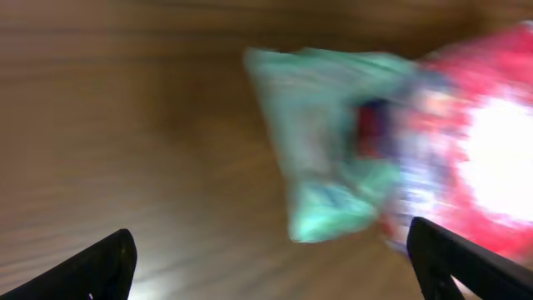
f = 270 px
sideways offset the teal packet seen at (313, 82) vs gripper right by 3.3 centimetres
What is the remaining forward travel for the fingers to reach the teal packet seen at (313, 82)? 11.7 centimetres
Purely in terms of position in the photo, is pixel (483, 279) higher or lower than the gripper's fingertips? lower
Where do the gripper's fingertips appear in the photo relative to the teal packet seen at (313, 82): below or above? below
